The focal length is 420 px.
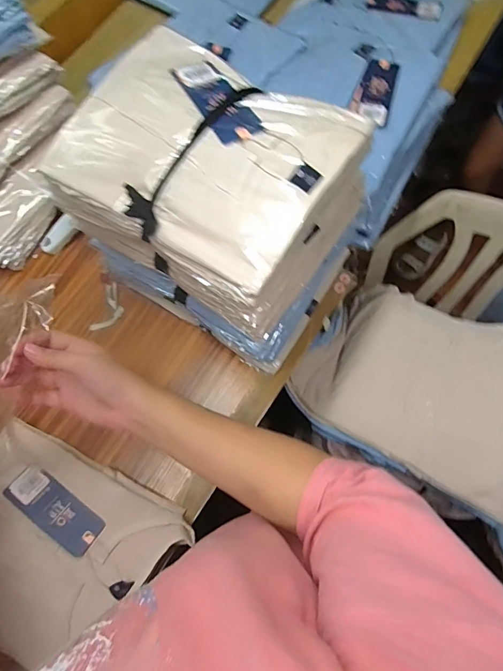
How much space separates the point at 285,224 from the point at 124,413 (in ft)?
0.718

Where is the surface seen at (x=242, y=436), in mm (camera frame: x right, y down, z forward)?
(-8, 93, 390)

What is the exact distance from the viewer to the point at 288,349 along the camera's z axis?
22.49 inches

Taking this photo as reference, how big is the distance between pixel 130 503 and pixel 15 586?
14.7 centimetres

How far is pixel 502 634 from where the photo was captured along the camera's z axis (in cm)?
17.3

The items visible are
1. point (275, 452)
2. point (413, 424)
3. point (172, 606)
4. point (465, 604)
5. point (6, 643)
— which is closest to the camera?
point (465, 604)

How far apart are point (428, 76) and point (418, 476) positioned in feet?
2.069

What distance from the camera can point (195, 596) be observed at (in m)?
0.257

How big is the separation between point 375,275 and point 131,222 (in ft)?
2.102

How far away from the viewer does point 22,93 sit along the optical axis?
567 mm

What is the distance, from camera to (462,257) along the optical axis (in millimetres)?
849

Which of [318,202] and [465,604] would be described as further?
[318,202]

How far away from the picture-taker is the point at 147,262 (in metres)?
0.461

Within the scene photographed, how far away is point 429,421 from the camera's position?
756 mm

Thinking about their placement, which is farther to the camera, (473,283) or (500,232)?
(473,283)

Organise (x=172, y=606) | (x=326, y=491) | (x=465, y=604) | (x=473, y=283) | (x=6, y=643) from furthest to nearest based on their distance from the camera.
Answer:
(x=473, y=283)
(x=6, y=643)
(x=326, y=491)
(x=172, y=606)
(x=465, y=604)

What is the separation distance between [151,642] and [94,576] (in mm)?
287

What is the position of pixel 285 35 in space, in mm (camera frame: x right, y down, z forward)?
(52, -461, 643)

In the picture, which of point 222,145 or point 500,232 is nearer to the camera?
point 222,145

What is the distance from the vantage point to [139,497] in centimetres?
51.6

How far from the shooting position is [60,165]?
40.8cm

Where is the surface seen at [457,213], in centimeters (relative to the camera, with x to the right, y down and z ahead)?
(37.9, -22.3, 76.6)

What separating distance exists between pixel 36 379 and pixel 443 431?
665 millimetres
